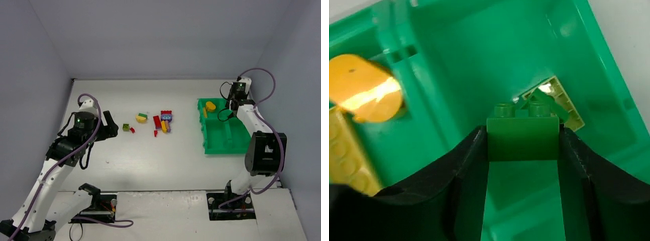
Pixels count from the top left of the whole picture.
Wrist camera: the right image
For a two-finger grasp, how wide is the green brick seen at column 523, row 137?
The real-world width of the green brick seen at column 523, row 137 is close to 32 millimeters.
